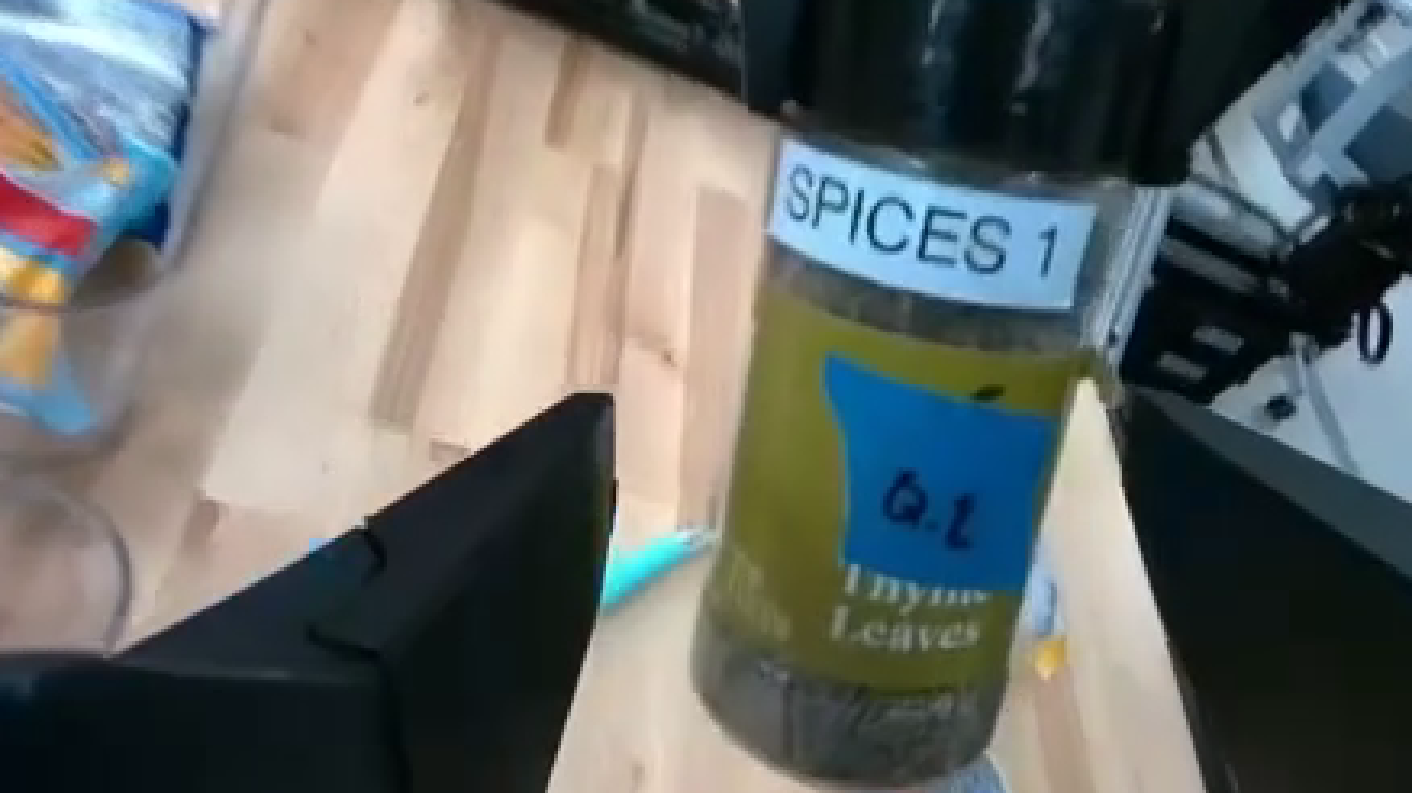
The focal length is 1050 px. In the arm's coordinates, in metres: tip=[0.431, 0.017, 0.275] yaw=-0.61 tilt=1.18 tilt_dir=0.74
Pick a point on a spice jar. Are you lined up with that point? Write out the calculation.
Spice jar: at (920, 481)
Spot straight below the gripper: (795, 513)
Offset right in the picture ≈ 0.010 m
Offset up in the picture ≈ 0.001 m
Picture right, in the arm's axes = (cos(yaw), sin(yaw)) = (cos(-0.61), sin(-0.61)) = (0.820, -0.573)
Picture up, in the arm's axes = (-sin(yaw), cos(yaw)) = (0.573, 0.820)
Move = offset right * picture right + offset up * picture up = 0.010 * (0.820, -0.573) + 0.001 * (0.573, 0.820) = (0.009, -0.005) m
New position = tip + move = (0.431, 0.017) + (0.009, -0.005) = (0.440, 0.012) m
Distance to move = sqrt(0.009^2 + (-0.005)^2) = 0.010 m
Lined up (within 0.02 m)? 0.010 < 0.02, so yes
